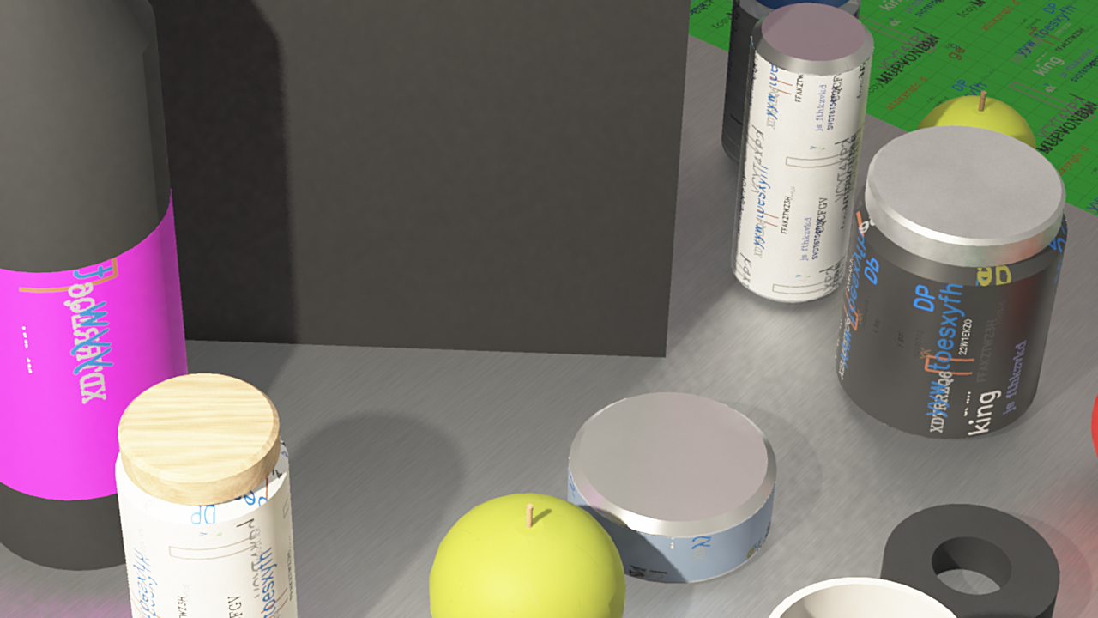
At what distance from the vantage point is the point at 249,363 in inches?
43.94

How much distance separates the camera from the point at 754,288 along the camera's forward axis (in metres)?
1.155

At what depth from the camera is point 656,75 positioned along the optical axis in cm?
102.8

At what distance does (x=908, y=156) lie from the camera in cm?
105.9

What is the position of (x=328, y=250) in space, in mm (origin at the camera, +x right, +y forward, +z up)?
(-96, 1092, 25)

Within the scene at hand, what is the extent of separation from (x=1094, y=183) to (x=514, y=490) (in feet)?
4.727

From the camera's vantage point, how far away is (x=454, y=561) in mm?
945

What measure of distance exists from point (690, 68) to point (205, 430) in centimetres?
48.7

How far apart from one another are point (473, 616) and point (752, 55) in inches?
11.65

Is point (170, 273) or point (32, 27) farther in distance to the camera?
point (170, 273)

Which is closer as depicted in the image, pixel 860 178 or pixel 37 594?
pixel 37 594

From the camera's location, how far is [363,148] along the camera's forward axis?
1056 millimetres

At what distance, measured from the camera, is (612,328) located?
1.116m

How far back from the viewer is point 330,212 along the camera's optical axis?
42.45 inches

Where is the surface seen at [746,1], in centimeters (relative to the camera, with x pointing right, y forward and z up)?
(9.2, 117.6, 14.4)

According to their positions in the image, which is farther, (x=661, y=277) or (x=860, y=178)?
(x=860, y=178)

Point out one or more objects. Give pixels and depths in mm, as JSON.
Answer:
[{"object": "jar", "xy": [950, 281], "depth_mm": 1026}]

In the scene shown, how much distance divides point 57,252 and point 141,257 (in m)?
0.036
